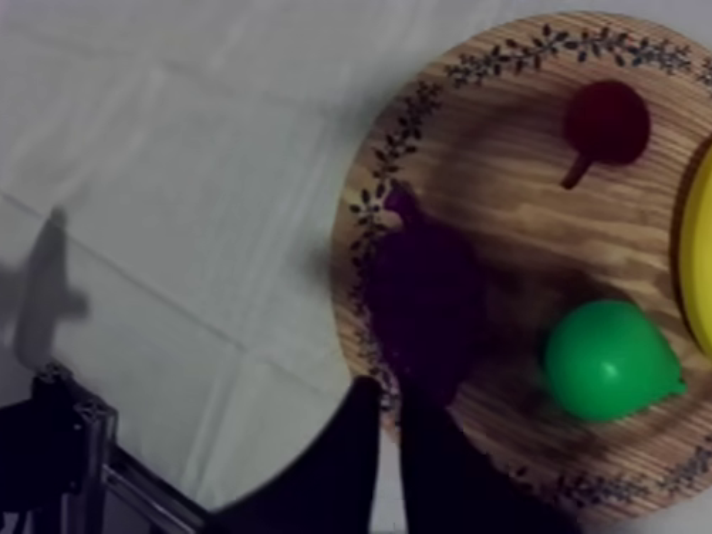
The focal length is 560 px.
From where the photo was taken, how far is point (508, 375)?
0.317m

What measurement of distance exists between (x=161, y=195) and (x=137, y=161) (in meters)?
0.041

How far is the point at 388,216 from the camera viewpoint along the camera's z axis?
33.3 centimetres

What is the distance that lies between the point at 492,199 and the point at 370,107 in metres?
0.099

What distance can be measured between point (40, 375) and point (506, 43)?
0.465 metres

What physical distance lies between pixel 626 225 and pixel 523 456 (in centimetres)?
15.2

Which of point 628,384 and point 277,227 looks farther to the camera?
point 277,227

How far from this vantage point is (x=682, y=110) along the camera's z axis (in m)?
0.269

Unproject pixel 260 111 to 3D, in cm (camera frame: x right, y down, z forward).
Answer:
(-6.8, -10.8, 37.3)

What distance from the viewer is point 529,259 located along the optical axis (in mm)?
311

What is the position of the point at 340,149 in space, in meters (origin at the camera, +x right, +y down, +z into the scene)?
(-0.011, -0.076, 0.353)

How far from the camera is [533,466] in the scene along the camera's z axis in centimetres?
30.8

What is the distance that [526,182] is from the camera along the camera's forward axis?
1.012 feet

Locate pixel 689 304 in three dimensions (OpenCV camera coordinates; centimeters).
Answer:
(17.8, 2.0, 25.7)

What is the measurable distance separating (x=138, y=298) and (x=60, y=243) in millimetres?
114

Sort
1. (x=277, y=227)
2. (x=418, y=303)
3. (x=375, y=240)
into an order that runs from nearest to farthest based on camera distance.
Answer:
(x=418, y=303)
(x=375, y=240)
(x=277, y=227)

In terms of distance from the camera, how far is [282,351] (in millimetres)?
375

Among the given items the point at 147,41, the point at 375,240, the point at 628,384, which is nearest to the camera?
the point at 628,384

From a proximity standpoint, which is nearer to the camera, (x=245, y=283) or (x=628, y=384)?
(x=628, y=384)

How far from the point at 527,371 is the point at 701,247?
125 mm

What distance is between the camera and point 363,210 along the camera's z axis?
338 mm

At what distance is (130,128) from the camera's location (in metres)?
0.419
